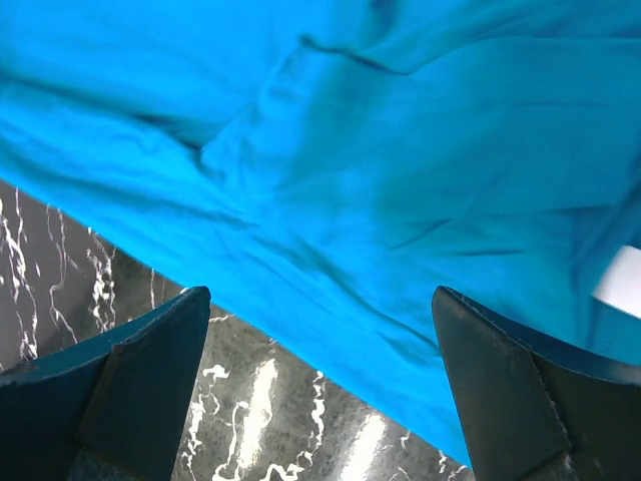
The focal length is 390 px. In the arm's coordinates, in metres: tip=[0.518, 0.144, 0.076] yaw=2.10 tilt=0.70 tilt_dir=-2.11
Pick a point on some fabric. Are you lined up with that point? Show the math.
Fabric: at (318, 160)
Where the gripper would land if lowered straight down: (364, 253)
Error right in the image ≈ -0.023 m
Error up in the image ≈ 0.046 m
Image right, in the arm's axes = (cos(yaw), sin(yaw)) = (cos(2.10), sin(2.10)) = (-0.505, 0.863)
Image up, in the arm's axes = (-sin(yaw), cos(yaw)) = (-0.863, -0.505)
Move = error right * image right + error up * image up = -0.023 * (-0.505, 0.863) + 0.046 * (-0.863, -0.505) = (-0.028, -0.043) m
New position = tip + move = (0.518, 0.144) + (-0.028, -0.043) = (0.490, 0.101) m
Length of the move = sqrt((-0.028)^2 + (-0.043)^2) = 0.051 m
Lined up (within 0.02 m)? 0.051 >= 0.02, so no
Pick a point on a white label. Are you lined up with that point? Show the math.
White label: at (617, 290)
Where the gripper would land if lowered straight down: (364, 253)
Error right in the image ≈ 0.110 m
Error up in the image ≈ -0.003 m
Image right, in the arm's axes = (cos(yaw), sin(yaw)) = (cos(2.10), sin(2.10)) = (-0.505, 0.863)
Image up, in the arm's axes = (-sin(yaw), cos(yaw)) = (-0.863, -0.505)
Move = error right * image right + error up * image up = 0.110 * (-0.505, 0.863) + (-0.003) * (-0.863, -0.505) = (-0.053, 0.096) m
New position = tip + move = (0.518, 0.144) + (-0.053, 0.096) = (0.465, 0.240) m
Length of the move = sqrt((-0.053)^2 + 0.096^2) = 0.110 m
Lined up (within 0.02 m)? 0.110 >= 0.02, so no
